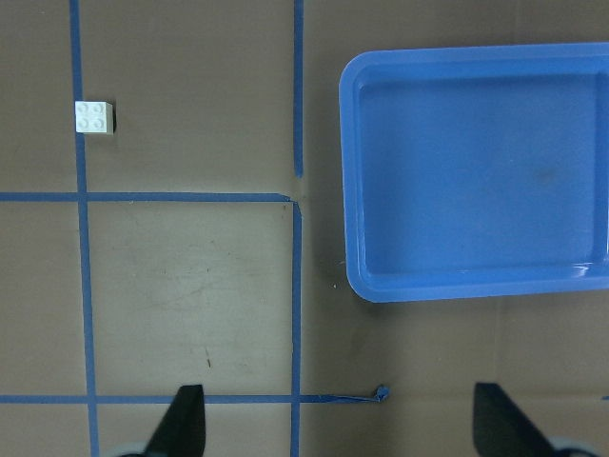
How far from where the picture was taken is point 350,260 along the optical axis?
478 mm

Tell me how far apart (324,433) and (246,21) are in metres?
0.484

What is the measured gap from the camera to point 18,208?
496mm

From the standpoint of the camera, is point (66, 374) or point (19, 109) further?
point (66, 374)

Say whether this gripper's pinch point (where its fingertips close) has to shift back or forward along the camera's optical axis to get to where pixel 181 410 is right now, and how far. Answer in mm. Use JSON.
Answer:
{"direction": "back", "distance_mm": 35}

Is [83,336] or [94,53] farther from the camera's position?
[83,336]

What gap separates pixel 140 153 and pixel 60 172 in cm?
9.2

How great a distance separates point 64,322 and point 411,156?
442 millimetres

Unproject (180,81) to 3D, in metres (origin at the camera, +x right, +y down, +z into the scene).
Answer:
(-0.139, -0.163, 0.484)

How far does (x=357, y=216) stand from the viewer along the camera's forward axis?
0.476m

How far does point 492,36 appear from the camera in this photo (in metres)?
0.486

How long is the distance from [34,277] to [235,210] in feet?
0.798

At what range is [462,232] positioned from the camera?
508mm

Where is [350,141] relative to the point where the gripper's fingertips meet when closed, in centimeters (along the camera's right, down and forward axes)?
(3.3, -15.1, 30.4)

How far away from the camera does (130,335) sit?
1.691 feet

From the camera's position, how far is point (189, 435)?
0.127 m

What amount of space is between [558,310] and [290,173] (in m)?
0.355

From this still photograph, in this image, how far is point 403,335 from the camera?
522 mm

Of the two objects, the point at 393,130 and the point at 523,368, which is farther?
the point at 523,368

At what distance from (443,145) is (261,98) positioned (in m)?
0.211

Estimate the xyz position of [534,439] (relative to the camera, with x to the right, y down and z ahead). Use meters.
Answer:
(0.057, 0.053, 0.111)

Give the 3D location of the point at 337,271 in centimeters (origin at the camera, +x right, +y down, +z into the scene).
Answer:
(3.5, 4.8, 51.2)

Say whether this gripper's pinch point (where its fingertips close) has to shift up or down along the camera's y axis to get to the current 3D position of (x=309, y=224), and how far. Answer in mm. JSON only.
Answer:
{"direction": "up", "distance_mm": 65}

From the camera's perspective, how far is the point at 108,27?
0.476 m

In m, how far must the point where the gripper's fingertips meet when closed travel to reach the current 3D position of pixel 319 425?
0.413
